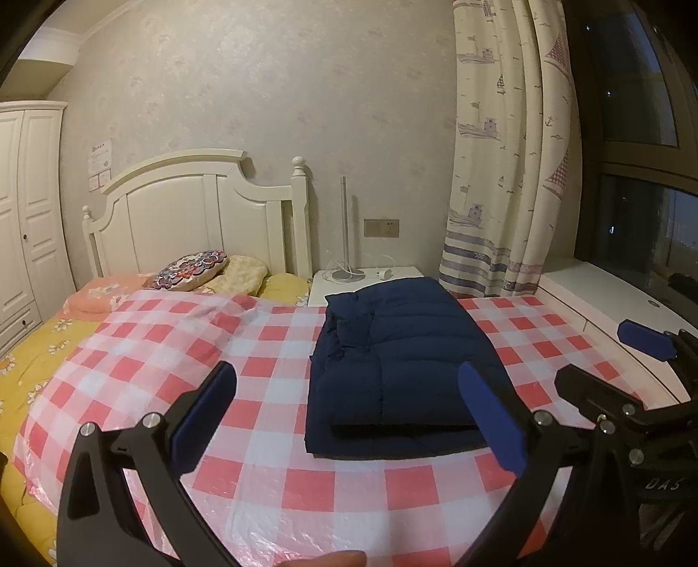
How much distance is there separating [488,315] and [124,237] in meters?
1.812

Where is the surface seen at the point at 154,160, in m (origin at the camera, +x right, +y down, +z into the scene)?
(-1.006, -0.652, 1.015)

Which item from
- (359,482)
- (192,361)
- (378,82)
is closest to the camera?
(359,482)

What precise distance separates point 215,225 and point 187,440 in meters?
1.342

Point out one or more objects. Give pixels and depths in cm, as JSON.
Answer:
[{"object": "checked cover", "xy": [270, 471], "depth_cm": 25.6}]

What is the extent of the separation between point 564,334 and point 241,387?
69.1 centimetres

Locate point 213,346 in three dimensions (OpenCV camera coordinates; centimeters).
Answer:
(-25.8, 11.6, 46.3)

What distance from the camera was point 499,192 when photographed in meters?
0.824

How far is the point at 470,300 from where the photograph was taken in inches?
26.17

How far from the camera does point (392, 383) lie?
0.263 m

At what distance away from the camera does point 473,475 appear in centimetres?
23.6

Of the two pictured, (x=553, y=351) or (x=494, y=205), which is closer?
(x=553, y=351)

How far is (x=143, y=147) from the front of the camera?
3.388 ft

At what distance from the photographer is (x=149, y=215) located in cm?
114.5

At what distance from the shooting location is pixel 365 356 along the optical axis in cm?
31.8

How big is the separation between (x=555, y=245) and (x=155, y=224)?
1.910 m

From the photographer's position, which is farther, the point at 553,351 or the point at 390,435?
the point at 553,351

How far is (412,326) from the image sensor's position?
354 mm
